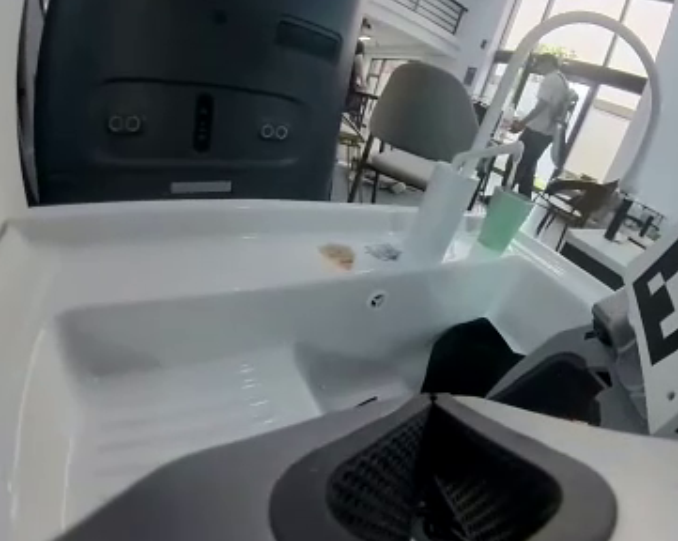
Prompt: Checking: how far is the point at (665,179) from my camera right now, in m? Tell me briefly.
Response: About 2.098 m.

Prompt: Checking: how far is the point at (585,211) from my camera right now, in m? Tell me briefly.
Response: About 1.733 m.

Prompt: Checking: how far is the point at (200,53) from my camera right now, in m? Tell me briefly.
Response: About 0.349 m.

